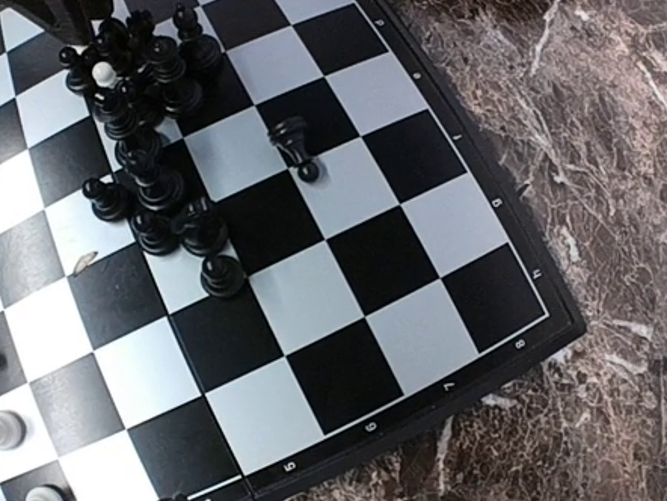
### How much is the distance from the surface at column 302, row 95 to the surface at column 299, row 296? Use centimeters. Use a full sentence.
The vector from the surface at column 302, row 95 to the surface at column 299, row 296 has a length of 8.2 centimetres.

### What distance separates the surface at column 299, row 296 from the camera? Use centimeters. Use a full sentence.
The z-distance from the camera to the surface at column 299, row 296 is 18.3 centimetres.

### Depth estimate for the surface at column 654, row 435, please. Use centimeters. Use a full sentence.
Looking through the camera, the surface at column 654, row 435 is about 19.1 centimetres away.

